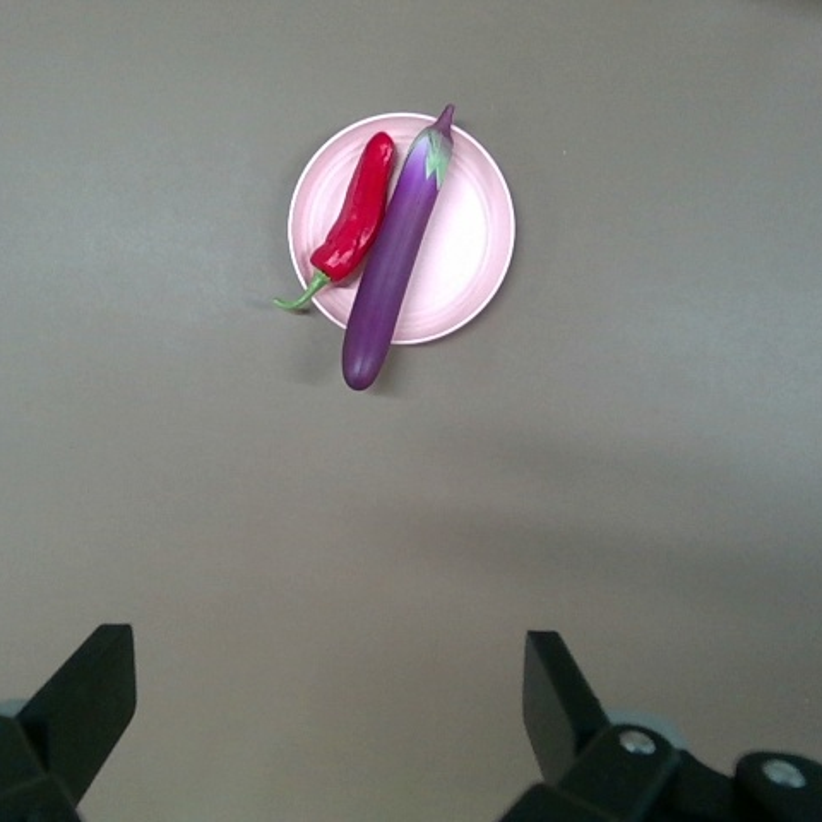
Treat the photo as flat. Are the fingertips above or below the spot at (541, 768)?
above
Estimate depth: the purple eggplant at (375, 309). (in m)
0.553 m
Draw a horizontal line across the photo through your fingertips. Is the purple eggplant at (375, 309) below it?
no
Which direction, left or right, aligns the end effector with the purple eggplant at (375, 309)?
right
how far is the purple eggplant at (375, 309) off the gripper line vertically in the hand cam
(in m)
up 0.118 m
